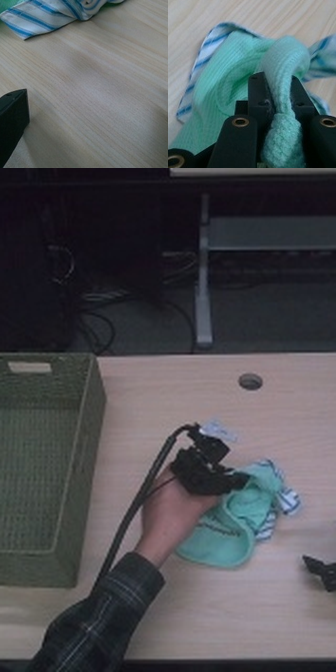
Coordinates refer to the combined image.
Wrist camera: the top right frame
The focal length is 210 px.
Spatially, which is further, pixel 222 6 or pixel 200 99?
pixel 222 6

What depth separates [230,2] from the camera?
0.222 metres

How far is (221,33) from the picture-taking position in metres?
0.186

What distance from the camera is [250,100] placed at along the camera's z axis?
0.085 metres

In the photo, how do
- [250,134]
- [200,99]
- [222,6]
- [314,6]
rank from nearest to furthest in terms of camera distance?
[250,134] → [200,99] → [222,6] → [314,6]

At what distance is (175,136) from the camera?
0.486ft

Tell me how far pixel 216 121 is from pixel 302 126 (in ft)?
0.217

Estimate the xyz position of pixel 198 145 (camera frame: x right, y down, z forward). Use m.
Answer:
(-0.032, 0.037, 0.124)

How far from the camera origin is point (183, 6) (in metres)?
0.206

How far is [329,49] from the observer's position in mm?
127

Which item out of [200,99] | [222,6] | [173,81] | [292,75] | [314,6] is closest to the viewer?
[292,75]

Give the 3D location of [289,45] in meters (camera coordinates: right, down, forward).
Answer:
(0.023, -0.024, 0.126)

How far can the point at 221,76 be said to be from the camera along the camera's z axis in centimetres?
15.7

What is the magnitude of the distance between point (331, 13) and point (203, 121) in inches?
8.08

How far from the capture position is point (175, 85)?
167 millimetres

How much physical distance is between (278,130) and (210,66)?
100 millimetres

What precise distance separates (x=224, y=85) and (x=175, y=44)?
0.071 m

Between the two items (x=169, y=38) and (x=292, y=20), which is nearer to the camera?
(x=169, y=38)

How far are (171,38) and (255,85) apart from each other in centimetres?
12.3

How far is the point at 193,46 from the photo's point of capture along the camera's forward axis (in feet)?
0.611

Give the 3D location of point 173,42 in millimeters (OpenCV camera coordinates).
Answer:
(-71, -38, 184)

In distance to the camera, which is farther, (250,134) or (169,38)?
(169,38)

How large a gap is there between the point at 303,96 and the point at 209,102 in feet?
0.246
